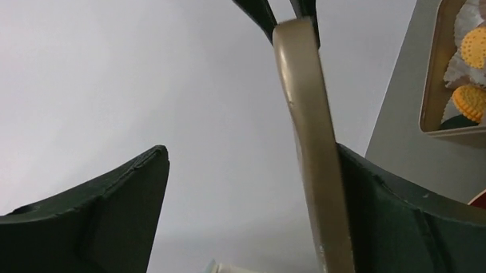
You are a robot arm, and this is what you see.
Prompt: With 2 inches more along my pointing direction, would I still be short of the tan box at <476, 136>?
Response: Yes.

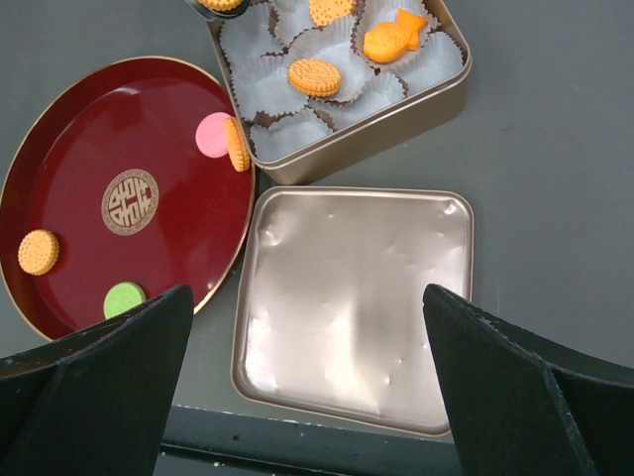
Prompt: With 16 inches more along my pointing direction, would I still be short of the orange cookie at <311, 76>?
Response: No.

